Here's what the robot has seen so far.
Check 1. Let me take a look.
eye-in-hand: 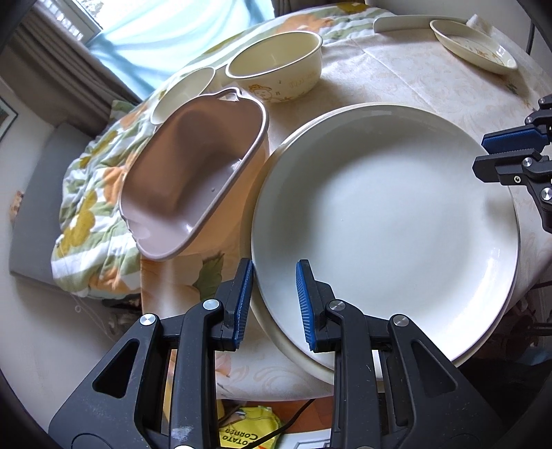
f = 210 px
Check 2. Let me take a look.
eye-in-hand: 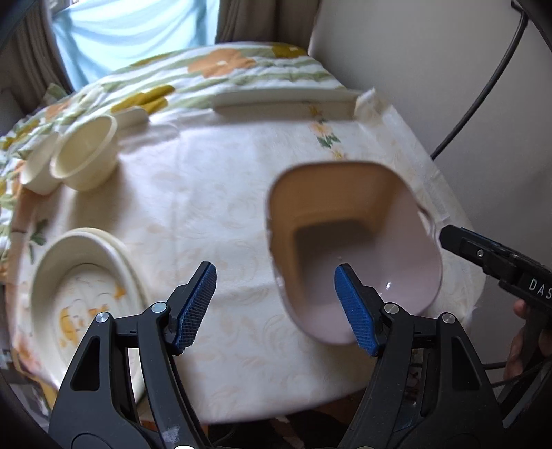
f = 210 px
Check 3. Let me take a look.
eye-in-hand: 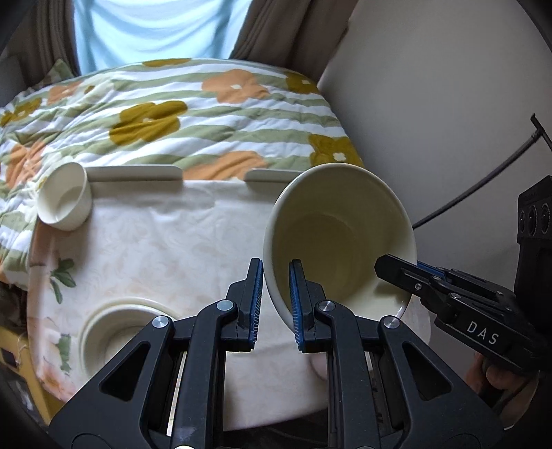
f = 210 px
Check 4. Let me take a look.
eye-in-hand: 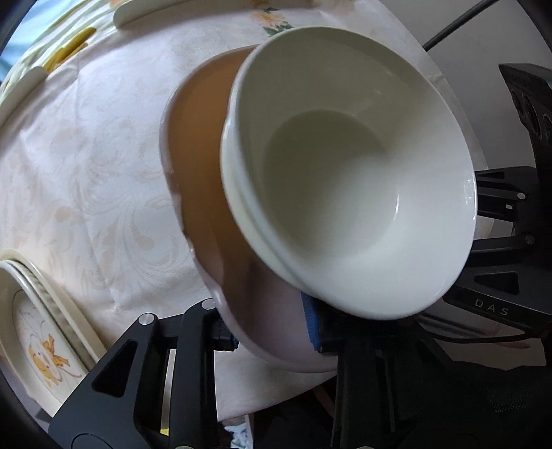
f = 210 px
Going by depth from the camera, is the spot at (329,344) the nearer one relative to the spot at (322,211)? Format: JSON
{"answer": true}
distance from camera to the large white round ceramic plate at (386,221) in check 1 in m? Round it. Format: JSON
{"answer_m": 0.12}
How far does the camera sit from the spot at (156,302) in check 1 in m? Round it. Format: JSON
{"answer_m": 0.17}
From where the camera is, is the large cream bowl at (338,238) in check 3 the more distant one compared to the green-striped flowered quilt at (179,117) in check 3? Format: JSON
{"answer": false}
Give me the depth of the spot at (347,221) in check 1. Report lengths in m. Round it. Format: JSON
{"answer_m": 0.13}
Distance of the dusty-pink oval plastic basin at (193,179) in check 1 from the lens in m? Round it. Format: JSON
{"answer_m": 0.22}
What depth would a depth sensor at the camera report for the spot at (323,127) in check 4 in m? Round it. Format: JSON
{"answer_m": 0.11}
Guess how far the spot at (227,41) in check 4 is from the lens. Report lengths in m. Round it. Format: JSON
{"answer_m": 0.13}
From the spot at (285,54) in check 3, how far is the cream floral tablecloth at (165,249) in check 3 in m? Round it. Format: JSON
{"answer_m": 1.27}
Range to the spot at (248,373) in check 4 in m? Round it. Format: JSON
{"answer_m": 0.11}
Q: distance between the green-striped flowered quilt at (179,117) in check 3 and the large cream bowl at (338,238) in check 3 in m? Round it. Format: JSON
{"answer_m": 0.68}
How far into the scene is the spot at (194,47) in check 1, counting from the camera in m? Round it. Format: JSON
{"answer_m": 0.97}
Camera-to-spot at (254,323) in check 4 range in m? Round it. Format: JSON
{"answer_m": 0.07}
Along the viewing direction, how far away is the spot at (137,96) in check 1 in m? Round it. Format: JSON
{"answer_m": 1.10}
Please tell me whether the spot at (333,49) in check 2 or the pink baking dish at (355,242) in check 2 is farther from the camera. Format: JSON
{"answer": "spot at (333,49) in check 2"}
